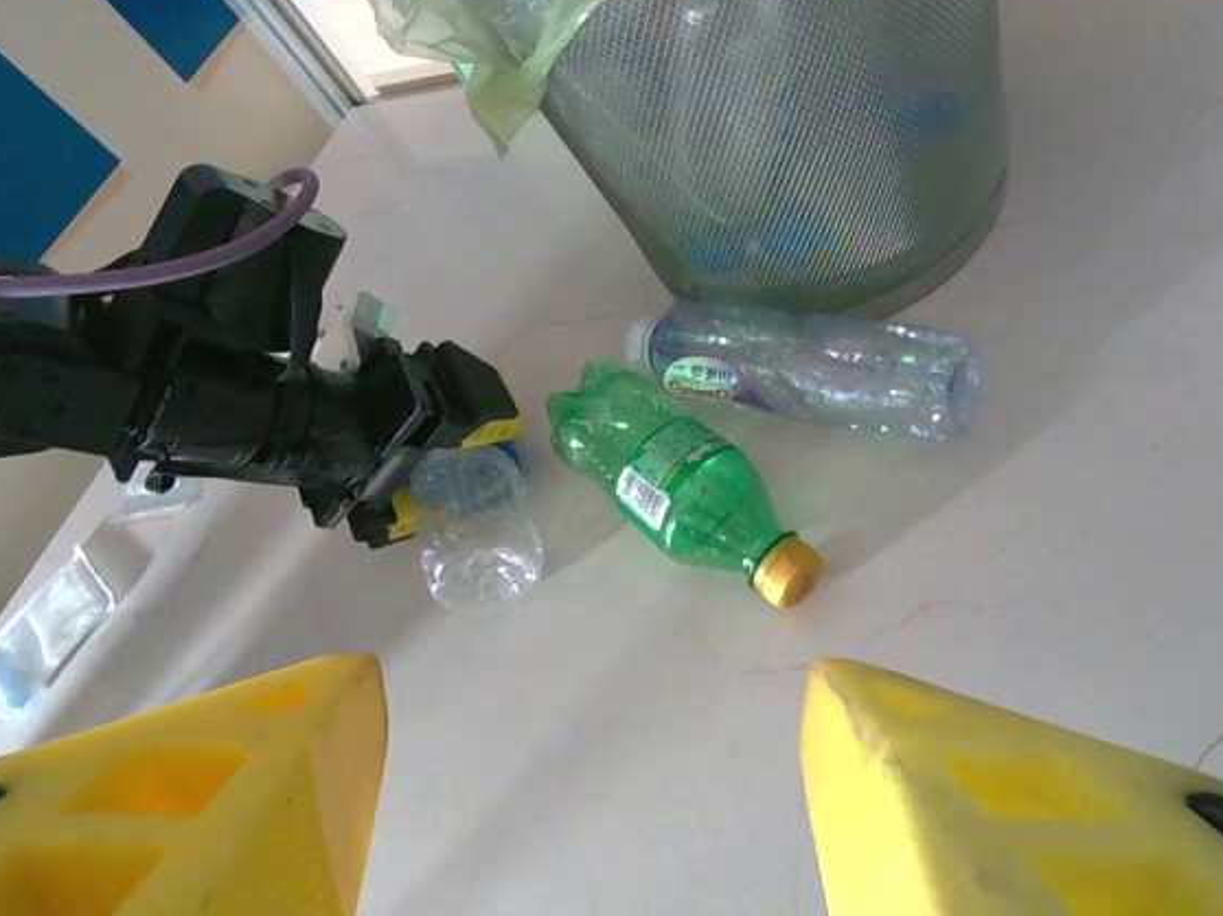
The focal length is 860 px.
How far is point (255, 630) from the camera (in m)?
0.547
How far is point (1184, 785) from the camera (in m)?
0.065
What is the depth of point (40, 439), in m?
0.326
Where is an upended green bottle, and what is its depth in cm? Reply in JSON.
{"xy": [680, 478], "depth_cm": 39.6}
